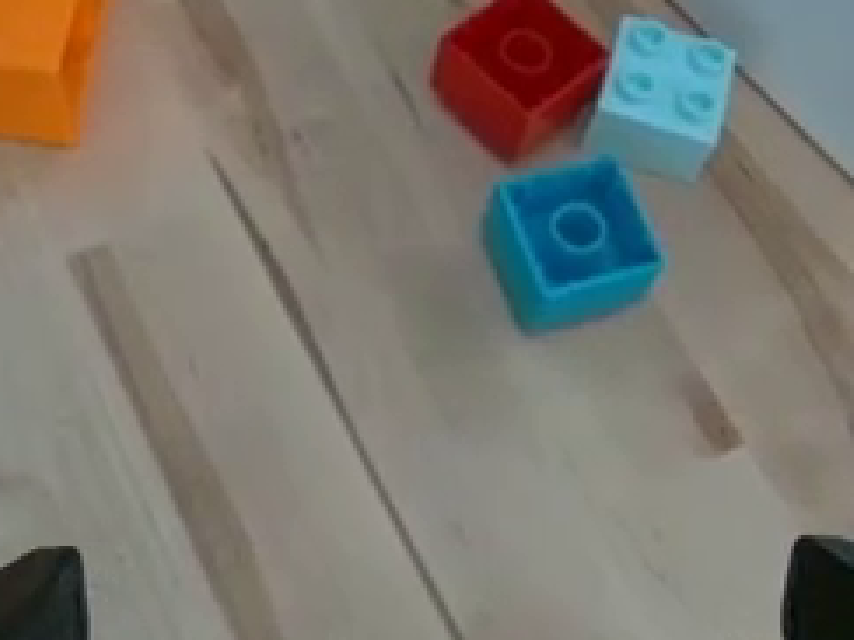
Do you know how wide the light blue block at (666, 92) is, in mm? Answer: 31 mm
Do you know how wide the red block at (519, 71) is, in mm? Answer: 37 mm
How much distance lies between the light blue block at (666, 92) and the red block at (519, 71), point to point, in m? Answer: 0.038 m
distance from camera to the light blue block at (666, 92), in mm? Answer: 289 mm
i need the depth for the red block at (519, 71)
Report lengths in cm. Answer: 28.5 cm
